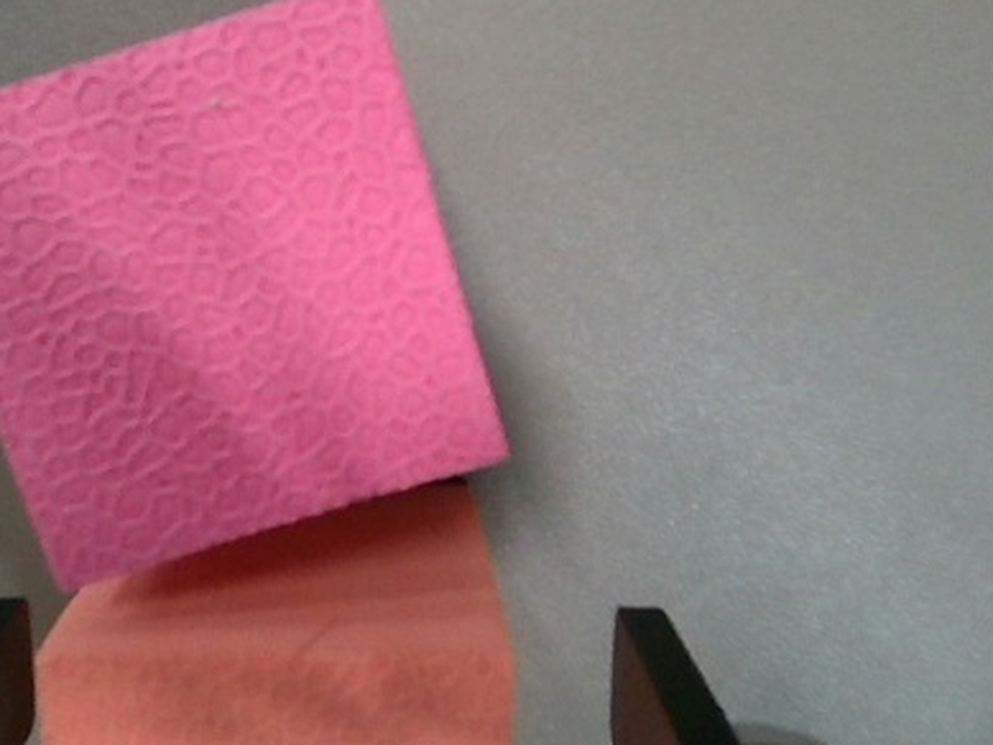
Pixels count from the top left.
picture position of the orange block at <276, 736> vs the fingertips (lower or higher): lower
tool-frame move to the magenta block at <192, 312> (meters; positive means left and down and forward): (0.01, -0.06, -0.04)
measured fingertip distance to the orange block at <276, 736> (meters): 0.04
